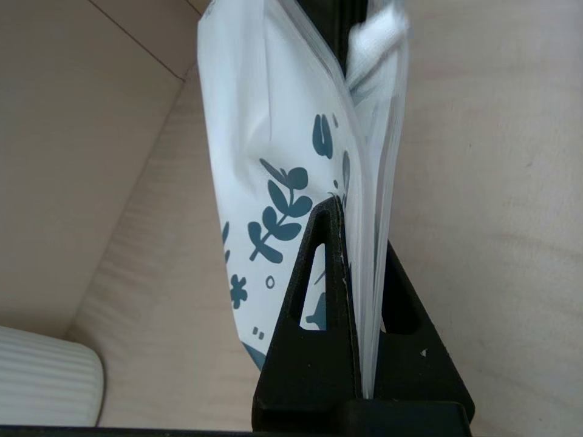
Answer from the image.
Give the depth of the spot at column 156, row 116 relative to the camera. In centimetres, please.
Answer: 39.5cm
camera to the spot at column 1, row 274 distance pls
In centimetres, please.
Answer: 32.0cm
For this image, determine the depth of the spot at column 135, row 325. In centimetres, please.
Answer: 28.5cm
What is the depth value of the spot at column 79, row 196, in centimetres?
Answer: 35.4cm
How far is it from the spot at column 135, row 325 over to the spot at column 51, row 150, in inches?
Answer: 6.5in
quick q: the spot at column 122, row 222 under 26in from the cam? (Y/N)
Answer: Y
